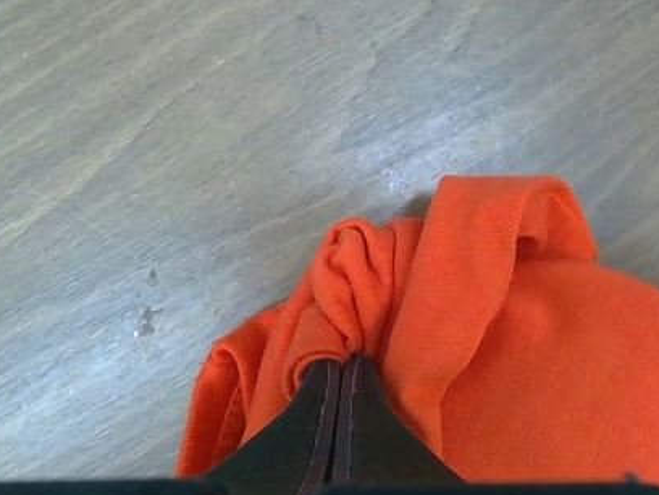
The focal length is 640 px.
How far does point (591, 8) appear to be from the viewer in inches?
7.18

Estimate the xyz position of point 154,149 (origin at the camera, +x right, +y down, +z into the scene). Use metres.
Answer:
(-0.049, -0.027, 0.185)

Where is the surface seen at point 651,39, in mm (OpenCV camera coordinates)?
(94, -61, 182)

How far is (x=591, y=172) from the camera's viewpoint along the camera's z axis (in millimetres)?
184

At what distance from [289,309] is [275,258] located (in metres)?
0.023

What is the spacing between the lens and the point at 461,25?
183 millimetres

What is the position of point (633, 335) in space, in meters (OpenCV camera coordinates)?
(0.075, 0.022, 0.151)

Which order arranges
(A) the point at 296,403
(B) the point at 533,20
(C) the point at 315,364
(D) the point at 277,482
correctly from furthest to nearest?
(B) the point at 533,20, (C) the point at 315,364, (A) the point at 296,403, (D) the point at 277,482

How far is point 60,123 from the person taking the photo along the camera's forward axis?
18.5 centimetres

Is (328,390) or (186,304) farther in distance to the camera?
(186,304)

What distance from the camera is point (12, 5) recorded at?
184 millimetres

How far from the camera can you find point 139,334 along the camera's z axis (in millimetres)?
186

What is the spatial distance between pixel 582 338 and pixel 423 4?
0.338 feet

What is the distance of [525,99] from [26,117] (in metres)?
0.142

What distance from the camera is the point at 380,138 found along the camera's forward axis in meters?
0.184

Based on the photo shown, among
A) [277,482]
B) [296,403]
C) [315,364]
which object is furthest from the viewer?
[315,364]

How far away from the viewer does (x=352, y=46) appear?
0.602 feet

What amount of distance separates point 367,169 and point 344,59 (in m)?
0.032

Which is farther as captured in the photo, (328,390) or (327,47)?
(327,47)

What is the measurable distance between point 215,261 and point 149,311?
2.4 cm

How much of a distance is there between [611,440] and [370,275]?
7.2 centimetres

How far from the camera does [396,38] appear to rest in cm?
18.3

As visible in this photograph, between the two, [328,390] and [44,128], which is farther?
[44,128]
